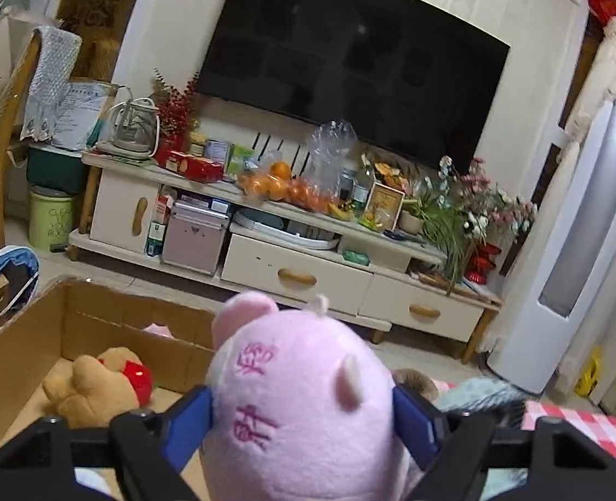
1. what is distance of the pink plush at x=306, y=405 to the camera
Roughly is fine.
The pink plush at x=306, y=405 sits 0.1 meters from the camera.
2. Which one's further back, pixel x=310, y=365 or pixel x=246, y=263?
Comparing pixel x=246, y=263 and pixel x=310, y=365, the more distant object is pixel x=246, y=263.
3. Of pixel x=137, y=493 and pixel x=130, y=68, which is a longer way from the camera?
Looking at pixel x=137, y=493 and pixel x=130, y=68, the one further back is pixel x=130, y=68.
